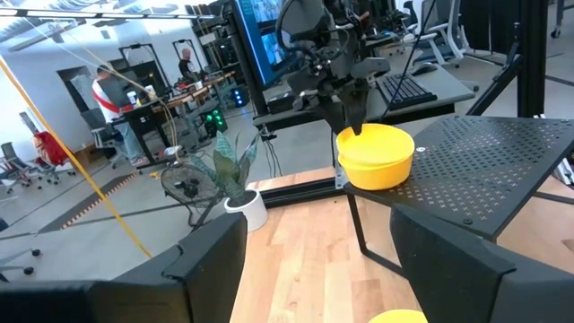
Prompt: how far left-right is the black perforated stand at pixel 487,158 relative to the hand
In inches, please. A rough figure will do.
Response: Roughly 11 in to the right.

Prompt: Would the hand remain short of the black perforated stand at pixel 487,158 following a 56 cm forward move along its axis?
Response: No.

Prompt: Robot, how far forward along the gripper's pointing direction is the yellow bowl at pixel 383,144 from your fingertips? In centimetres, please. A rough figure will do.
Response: Approximately 35 cm.

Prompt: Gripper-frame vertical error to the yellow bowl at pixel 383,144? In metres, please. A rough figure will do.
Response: It's 0.07 m down in the gripper's frame.

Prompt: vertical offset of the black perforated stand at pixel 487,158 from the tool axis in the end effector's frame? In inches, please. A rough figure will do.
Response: It's 3 in down.

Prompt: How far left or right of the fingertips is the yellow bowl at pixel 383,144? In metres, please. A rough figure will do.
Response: From here, 0.14 m to the right.

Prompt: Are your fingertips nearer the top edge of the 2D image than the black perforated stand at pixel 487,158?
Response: No.

